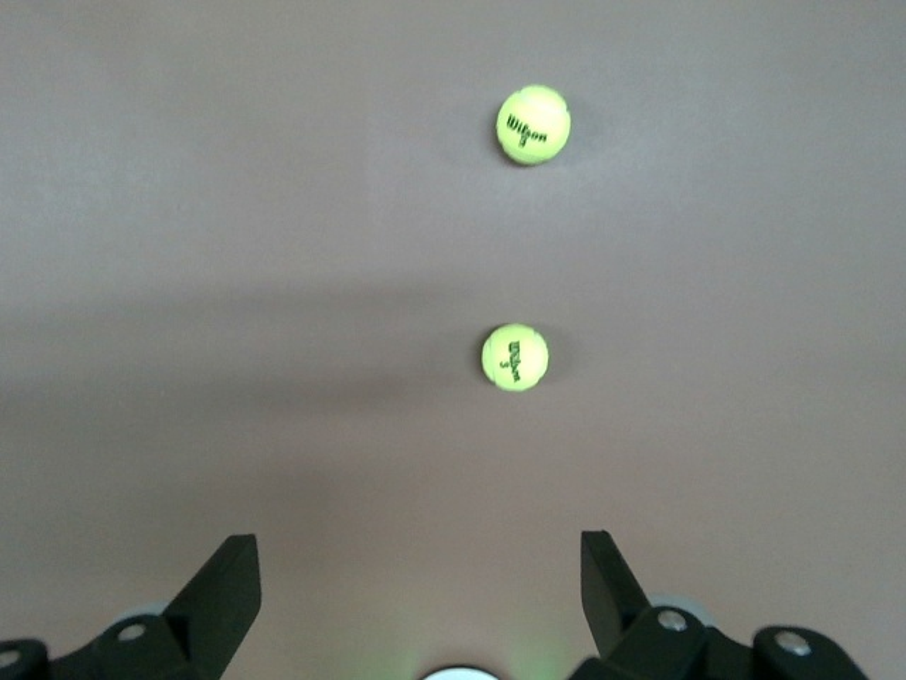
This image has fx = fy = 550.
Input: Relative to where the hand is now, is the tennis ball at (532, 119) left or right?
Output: right
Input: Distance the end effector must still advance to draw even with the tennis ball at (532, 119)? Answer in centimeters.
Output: 36.4
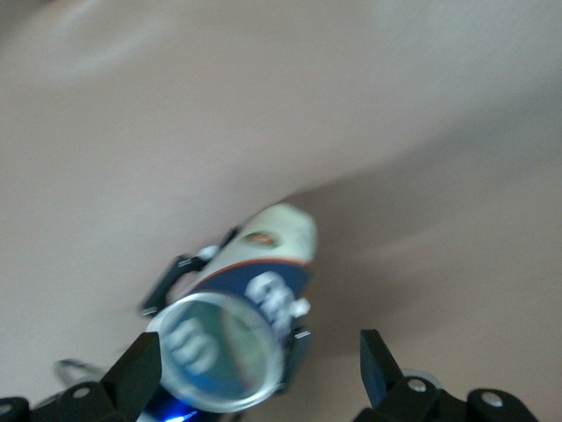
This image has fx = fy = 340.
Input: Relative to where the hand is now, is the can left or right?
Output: left
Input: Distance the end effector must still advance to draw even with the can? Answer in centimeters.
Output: 3.7
